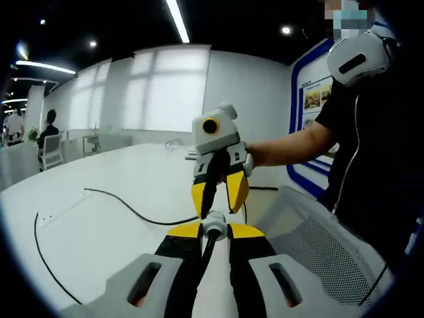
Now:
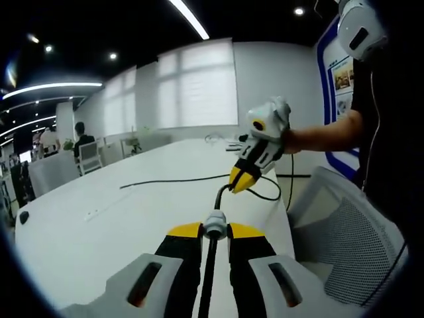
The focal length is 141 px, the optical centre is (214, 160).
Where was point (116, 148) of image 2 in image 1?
[78, 145]
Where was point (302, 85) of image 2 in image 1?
[271, 100]
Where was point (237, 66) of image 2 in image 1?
[209, 74]
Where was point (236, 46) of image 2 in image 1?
[213, 54]
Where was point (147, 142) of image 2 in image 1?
[107, 142]
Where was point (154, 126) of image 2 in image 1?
[117, 125]
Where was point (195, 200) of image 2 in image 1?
[152, 211]
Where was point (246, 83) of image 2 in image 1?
[215, 92]
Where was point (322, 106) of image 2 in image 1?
[287, 123]
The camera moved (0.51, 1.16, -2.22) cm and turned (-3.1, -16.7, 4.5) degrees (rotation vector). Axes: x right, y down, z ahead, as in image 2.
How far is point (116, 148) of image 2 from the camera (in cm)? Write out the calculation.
Same point in image 1: (78, 145)
Lens distortion: too large to triangulate
Depth by eye: about 305.7 cm
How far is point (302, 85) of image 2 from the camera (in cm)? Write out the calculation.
Same point in image 1: (271, 100)
Lens distortion: too large to triangulate
Depth by eye: about 191.7 cm
